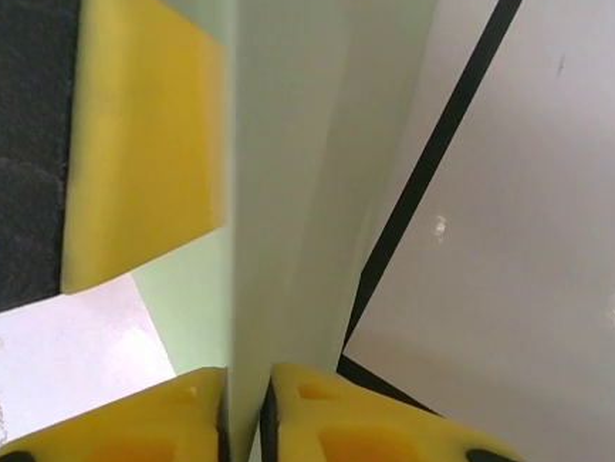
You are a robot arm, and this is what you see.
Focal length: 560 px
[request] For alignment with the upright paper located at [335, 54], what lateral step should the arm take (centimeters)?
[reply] right 1.9
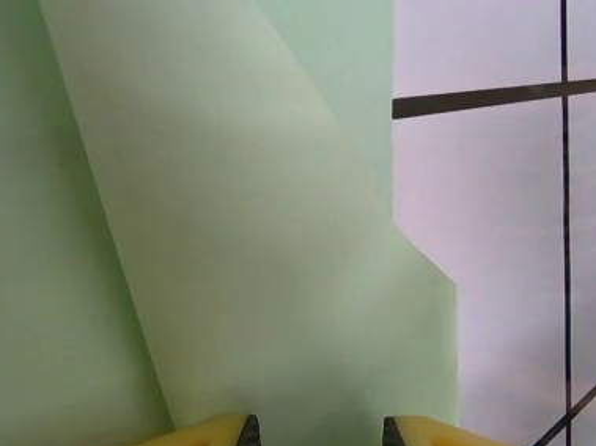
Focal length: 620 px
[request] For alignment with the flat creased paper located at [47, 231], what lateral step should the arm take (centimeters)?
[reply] left 3.3
